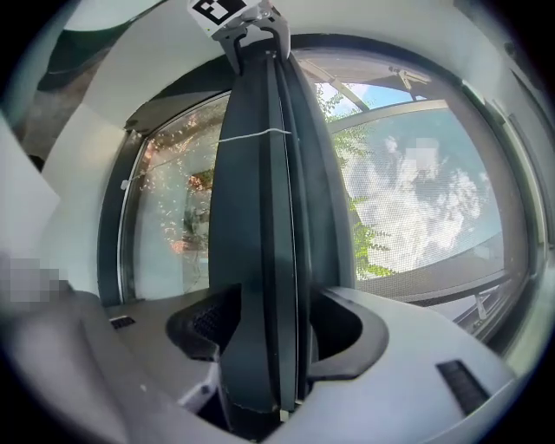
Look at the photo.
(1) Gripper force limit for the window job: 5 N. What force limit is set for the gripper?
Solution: 5 N
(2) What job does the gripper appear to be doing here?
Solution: It seems to be working on a window, with its jaws around a dark upright bar of the frame.
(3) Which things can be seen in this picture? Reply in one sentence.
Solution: A window with a dark frame and a mesh screen, a thin pale string, green leaves, a cloudy sky, gripper jaws and a black-and-white marker.
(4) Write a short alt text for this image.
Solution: Gripper at a dark-framed window with a screen
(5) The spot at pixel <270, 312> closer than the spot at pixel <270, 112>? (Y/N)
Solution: Y
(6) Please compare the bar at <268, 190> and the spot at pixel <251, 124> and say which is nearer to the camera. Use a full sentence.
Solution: Of the bar at <268, 190> and the spot at pixel <251, 124>, the lower depth value goes to the bar at <268, 190>.
